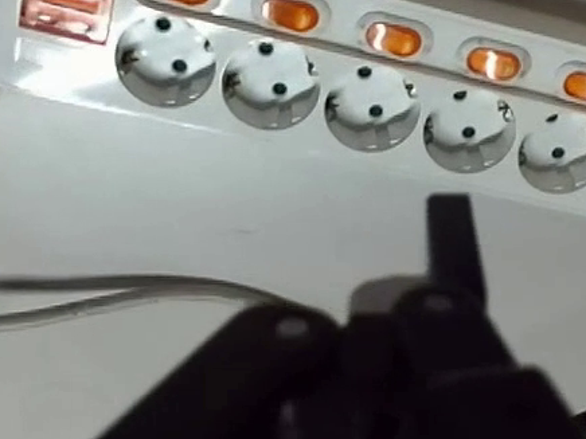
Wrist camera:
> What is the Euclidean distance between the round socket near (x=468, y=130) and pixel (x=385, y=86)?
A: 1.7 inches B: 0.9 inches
A
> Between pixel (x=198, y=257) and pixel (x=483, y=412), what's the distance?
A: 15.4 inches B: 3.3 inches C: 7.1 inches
A
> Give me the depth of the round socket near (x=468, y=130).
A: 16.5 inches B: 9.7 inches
A
